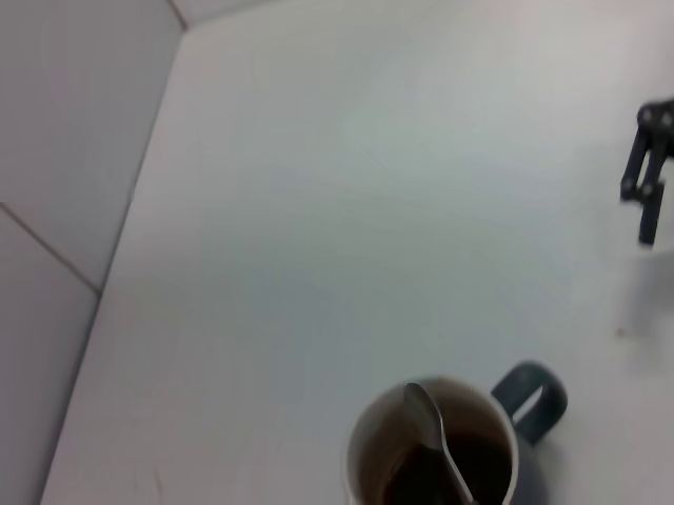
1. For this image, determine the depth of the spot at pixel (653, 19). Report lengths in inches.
20.6in.
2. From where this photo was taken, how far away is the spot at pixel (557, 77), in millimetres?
523mm.
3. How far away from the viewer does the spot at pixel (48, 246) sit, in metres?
0.498m.
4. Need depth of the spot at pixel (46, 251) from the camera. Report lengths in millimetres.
495mm.
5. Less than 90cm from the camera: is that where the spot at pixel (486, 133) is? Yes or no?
Yes.
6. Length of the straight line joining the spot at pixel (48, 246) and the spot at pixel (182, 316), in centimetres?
11.5cm.
